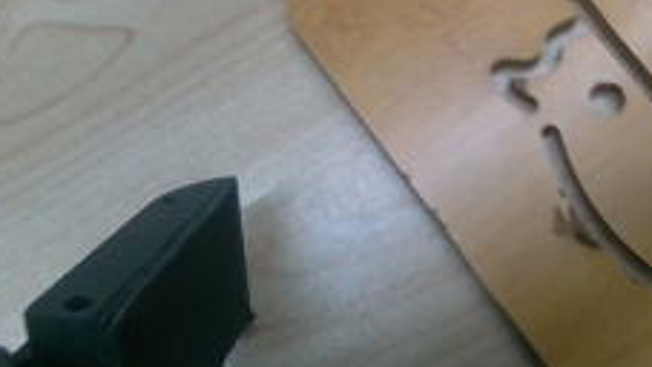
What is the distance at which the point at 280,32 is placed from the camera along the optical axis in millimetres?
114

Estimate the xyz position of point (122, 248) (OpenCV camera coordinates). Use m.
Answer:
(-0.023, 0.007, 0.076)

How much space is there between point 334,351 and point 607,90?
65mm

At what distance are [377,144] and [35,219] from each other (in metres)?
0.06

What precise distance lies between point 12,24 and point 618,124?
0.360 feet

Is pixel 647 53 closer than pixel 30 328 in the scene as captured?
No

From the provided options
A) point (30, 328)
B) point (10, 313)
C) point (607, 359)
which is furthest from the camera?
point (10, 313)

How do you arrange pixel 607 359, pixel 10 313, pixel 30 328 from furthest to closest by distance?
pixel 10 313 > pixel 607 359 > pixel 30 328

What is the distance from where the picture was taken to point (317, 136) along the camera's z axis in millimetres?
110

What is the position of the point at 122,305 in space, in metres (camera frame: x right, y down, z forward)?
(-0.020, 0.012, 0.066)

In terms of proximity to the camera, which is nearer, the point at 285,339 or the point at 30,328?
the point at 30,328

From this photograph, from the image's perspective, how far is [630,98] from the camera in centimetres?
10.1

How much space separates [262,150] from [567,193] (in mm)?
53

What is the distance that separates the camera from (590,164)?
100mm

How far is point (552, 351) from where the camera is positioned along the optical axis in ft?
0.31

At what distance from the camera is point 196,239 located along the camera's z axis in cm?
8.0

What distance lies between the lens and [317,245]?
0.11m

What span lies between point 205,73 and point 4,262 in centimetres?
4.6

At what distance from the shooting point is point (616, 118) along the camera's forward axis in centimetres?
10.1

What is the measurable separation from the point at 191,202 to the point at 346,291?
0.03 m

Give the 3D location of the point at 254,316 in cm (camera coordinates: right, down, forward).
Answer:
(-1.1, 2.2, 10.6)

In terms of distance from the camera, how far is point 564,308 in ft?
0.31
